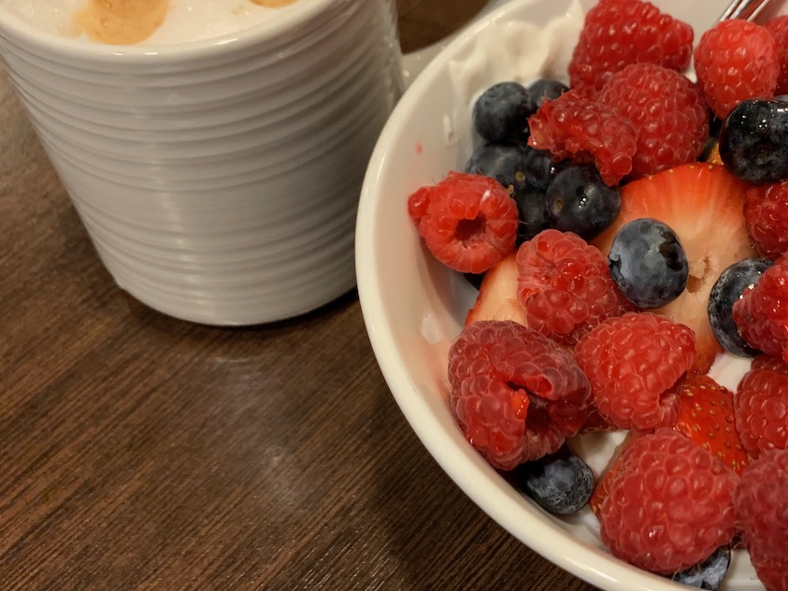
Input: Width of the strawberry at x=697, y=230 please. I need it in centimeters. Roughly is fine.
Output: 3
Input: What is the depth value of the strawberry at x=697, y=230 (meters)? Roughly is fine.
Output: 0.25
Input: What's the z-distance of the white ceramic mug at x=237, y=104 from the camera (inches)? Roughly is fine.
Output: 9
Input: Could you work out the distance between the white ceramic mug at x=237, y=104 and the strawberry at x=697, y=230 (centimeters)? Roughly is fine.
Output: 9
